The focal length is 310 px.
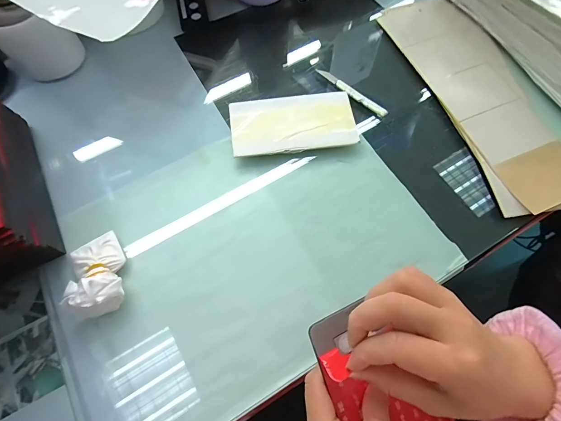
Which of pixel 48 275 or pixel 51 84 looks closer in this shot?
pixel 48 275

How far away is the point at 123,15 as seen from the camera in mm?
334

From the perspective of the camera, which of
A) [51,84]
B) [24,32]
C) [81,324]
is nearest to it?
[81,324]

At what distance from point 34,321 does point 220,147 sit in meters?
0.263

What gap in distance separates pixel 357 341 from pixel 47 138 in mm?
457

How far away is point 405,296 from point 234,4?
1.610 ft

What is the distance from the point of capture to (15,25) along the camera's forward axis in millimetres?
370

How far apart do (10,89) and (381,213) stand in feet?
1.650

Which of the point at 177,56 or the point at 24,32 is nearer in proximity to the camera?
the point at 24,32

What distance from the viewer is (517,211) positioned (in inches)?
13.36

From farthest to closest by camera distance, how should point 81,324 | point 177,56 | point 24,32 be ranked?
point 177,56
point 24,32
point 81,324

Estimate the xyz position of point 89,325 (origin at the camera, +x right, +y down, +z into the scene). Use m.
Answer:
(-0.187, 0.112, 0.306)

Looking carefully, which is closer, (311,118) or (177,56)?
(311,118)

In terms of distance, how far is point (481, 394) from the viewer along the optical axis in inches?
7.24

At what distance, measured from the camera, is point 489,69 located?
0.422 m

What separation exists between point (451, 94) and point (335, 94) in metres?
0.197

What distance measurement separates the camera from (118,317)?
1.028 ft

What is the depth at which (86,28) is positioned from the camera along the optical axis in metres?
0.317

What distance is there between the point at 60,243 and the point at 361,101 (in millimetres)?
384

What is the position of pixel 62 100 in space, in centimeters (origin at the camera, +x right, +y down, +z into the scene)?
(-30.3, -15.3, 43.6)

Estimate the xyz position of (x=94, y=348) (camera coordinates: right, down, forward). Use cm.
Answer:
(-17.7, 13.1, 29.9)

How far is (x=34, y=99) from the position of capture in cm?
41.4

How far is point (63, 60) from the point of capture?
423mm
